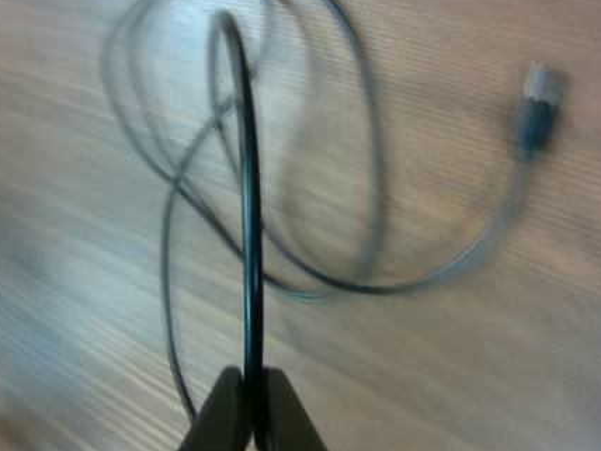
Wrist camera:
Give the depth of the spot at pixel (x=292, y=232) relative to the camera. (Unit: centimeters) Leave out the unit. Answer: 23
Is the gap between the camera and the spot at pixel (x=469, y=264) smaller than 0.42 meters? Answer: yes
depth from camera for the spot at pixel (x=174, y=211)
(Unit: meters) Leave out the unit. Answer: 0.25
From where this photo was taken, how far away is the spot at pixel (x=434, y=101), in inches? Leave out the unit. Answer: 8
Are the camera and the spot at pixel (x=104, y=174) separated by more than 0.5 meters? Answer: no
